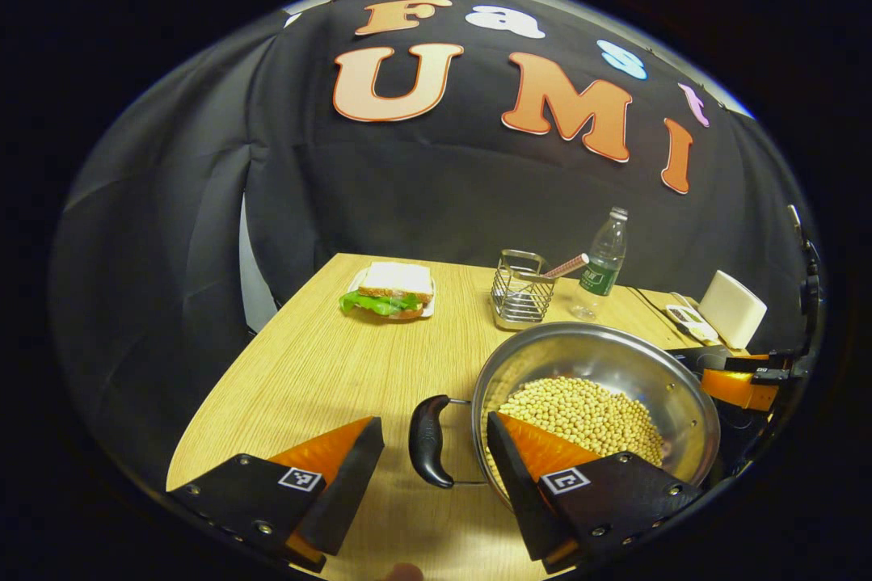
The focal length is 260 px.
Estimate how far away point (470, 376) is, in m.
0.277
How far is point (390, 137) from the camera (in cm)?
49.1
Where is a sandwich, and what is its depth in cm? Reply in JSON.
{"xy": [394, 289], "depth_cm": 34.0}
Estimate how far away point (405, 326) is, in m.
0.346
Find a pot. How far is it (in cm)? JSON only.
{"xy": [570, 348], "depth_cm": 24.3}
